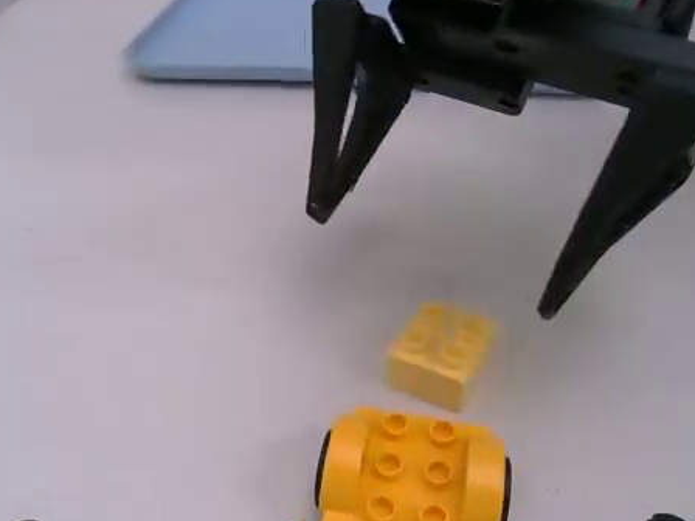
Edge to edge, the block spans 3.4 cm.
The block lies at roughly 23.7 cm from the camera.
